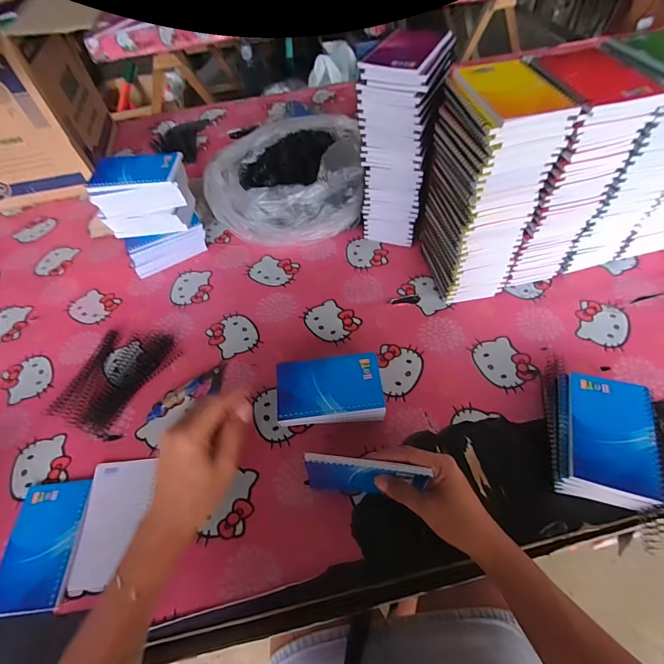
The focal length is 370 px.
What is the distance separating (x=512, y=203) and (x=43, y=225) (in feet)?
3.082

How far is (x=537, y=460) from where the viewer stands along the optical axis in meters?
0.456

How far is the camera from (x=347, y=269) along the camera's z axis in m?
0.656

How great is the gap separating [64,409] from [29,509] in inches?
5.19

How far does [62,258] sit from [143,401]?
43.1cm

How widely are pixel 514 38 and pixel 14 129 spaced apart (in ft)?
8.224

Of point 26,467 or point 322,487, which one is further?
point 26,467

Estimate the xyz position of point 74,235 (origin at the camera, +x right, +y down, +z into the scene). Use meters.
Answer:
(-0.546, -0.205, 0.785)

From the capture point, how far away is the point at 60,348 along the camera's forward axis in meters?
0.601

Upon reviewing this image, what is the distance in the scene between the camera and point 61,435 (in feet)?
1.667

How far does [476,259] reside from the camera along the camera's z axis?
1.738ft

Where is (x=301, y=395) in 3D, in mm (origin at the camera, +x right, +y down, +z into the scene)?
(-38, 78, 458)

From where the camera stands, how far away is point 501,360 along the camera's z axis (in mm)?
529

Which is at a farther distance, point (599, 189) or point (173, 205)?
point (173, 205)

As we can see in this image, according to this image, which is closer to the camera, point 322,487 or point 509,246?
point 322,487

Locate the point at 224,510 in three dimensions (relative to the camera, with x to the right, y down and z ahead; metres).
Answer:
(-0.127, 0.211, 0.438)

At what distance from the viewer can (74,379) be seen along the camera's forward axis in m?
0.559

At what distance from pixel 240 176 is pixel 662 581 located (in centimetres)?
162.6

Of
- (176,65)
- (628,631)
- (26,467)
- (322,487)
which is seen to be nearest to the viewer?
(322,487)

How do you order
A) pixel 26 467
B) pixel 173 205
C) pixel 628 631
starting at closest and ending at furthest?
pixel 26 467 → pixel 173 205 → pixel 628 631

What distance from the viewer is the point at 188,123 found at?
105.7 cm

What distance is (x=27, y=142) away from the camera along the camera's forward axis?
0.778m

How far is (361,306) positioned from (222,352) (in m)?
0.230
